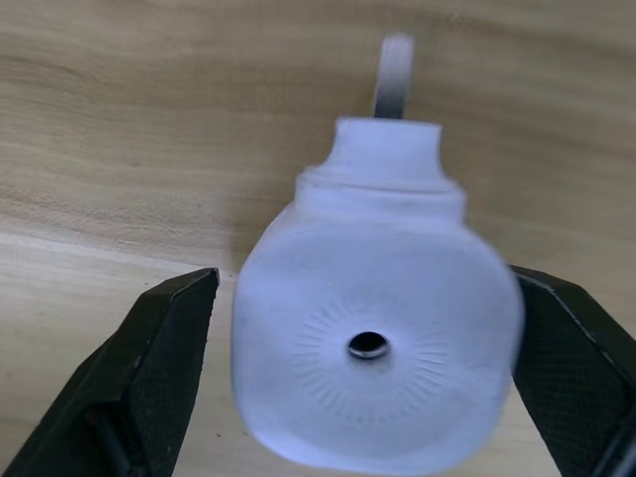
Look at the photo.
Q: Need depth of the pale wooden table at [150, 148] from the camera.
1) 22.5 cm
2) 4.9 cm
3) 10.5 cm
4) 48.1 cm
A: 3)
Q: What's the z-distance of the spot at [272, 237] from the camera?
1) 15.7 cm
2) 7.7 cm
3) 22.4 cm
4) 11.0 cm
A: 2)
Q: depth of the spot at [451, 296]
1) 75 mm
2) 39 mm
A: 1)
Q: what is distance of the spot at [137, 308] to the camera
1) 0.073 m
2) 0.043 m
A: 1)
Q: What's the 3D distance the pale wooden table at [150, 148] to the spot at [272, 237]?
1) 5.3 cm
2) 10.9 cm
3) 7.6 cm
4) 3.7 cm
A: 1)
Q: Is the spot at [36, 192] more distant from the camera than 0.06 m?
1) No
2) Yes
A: 2)
